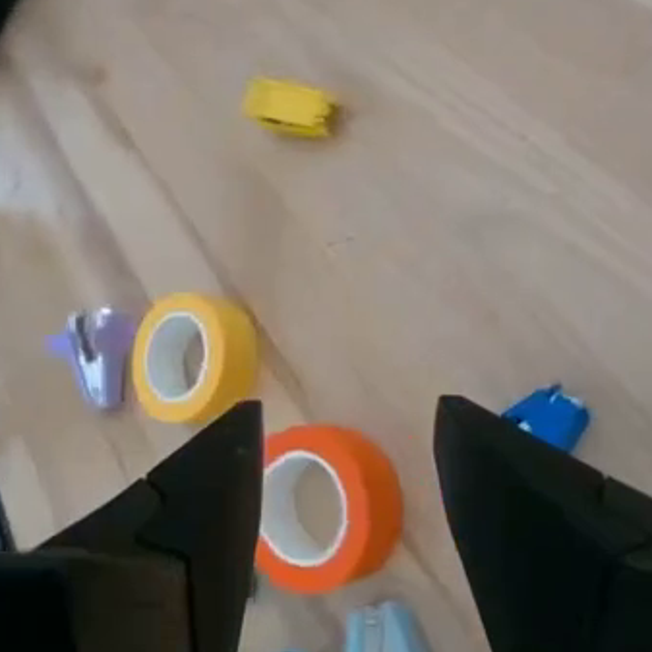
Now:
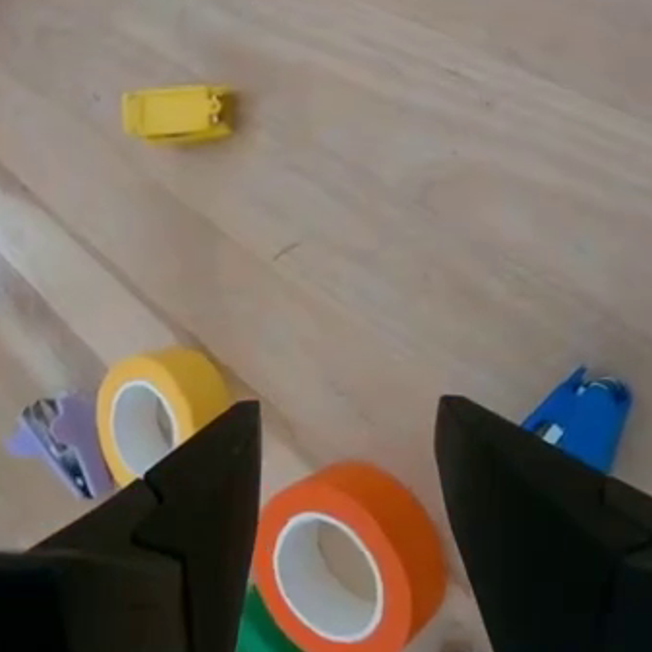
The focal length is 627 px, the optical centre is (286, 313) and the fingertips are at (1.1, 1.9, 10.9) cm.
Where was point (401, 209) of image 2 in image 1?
[449, 233]
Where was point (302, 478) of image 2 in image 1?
[303, 425]
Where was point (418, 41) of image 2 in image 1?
[502, 108]
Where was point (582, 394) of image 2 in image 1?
[553, 402]
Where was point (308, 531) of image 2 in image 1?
[294, 471]
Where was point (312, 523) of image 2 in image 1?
[303, 460]
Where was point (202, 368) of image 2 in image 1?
[239, 319]
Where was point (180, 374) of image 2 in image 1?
[222, 316]
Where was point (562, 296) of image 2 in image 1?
[556, 331]
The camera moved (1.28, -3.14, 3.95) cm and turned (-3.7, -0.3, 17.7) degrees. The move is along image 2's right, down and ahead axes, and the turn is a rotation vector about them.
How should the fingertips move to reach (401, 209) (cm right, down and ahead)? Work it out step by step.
Match in image 1: (449, 233)
Lens distortion: small
Without the rotation = (449, 233) rotated by (3.7, 0.3, -17.7) degrees = (416, 145)
Parallax in y = 145 - 209 = -64 px
Pixels from centre = 145 - 313 = -168 px
Depth = (focal length * move down - pixels from centre * move ahead) / parallax = (627 * (-3.14) - (-168) * 3.95) / (-64) = (-1968.78 - (-663.6)) / (-64) = -1305.18 / (-64) = 20.4 cm
Right of the camera = (x - centre x) * depth / focal length = (401 - 286) * 20.4 / 627 = 3.7 cm
Down from the camera = (y - centre y) * depth / focal length = (209 - 313) * 20.4 / 627 = -3.4 cm
Offset = (right, down, depth) - fingertips = (3.7, -3.4, 20.4) - (1.1, 1.9, 10.9) = (2.6, -5.3, 9.5) cm
Between the fingers? no
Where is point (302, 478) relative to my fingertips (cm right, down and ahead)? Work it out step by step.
Match in image 1: (303, 425)
Lens distortion: small
Without the rotation = (303, 425) rotated by (3.7, 0.3, -17.7) degrees = (333, 373)
Parallax in y = 373 - 478 = -105 px
Pixels from centre = 373 - 313 = 60 px
Depth = (focal length * move down - pixels from centre * move ahead) / parallax = (627 * (-3.14) - 60 * 3.95) / (-105) = (-1968.78 - 237) / (-105) = -2205.78 / (-105) = 21.0 cm
Right of the camera = (x - centre x) * depth / focal length = (302 - 286) * 21.0 / 627 = 0.5 cm
Down from the camera = (y - centre y) * depth / focal length = (478 - 313) * 21.0 / 627 = 5.5 cm
Offset = (right, down, depth) - fingertips = (0.5, 5.5, 21.0) - (1.1, 1.9, 10.9) = (-0.6, 3.6, 10.1) cm
Between the fingers? no
